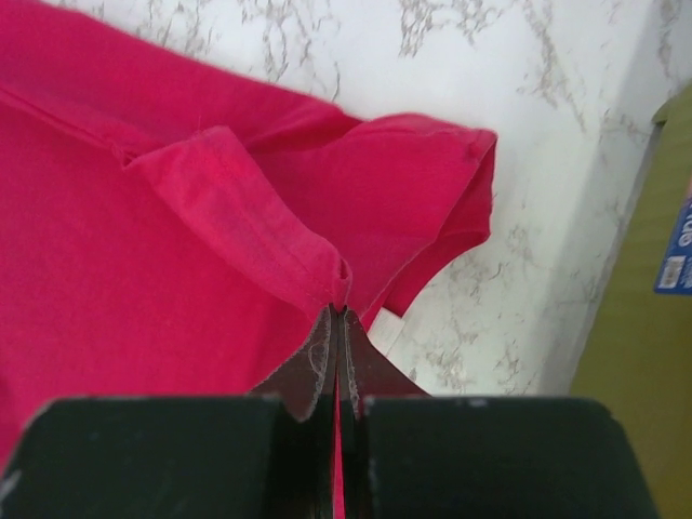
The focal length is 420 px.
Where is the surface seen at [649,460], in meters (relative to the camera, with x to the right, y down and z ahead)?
(0.147, 0.096, 0.202)

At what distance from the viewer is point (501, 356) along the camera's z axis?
29.7cm

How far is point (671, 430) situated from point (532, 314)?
0.114 m

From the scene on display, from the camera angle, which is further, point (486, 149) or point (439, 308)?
point (439, 308)

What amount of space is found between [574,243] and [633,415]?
5.01 inches

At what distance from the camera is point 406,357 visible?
0.947ft

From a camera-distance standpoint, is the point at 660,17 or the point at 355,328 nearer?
the point at 355,328

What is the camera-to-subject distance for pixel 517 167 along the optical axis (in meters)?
0.301

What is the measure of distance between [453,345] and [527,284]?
0.226 ft

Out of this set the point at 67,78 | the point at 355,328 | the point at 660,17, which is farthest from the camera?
the point at 660,17

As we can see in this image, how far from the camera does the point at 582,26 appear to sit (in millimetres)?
308

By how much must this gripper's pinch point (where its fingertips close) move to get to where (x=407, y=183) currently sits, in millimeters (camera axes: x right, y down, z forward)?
(40, -68, 110)

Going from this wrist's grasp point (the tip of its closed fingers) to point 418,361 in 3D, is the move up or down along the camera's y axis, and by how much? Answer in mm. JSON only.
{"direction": "down", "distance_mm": 49}

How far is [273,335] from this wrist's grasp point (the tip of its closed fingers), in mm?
136

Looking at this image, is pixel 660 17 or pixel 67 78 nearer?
pixel 67 78

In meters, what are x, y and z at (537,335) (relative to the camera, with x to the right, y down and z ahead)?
(0.138, 0.054, 0.300)

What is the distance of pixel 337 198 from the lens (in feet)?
0.880

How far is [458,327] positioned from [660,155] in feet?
0.580

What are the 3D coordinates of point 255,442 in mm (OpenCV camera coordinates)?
(-7, 14, 33)

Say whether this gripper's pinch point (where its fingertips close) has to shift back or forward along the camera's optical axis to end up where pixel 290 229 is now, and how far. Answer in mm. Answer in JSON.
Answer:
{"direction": "forward", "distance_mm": 58}

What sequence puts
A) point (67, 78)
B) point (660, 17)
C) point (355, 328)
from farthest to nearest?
point (660, 17)
point (67, 78)
point (355, 328)

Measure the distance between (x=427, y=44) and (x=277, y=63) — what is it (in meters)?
0.106

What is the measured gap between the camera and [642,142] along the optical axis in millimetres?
312

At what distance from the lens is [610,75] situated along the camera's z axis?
31.0 centimetres

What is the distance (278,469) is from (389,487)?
0.045 feet

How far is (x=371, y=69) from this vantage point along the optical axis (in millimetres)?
290

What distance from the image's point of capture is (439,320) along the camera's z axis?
0.292 m
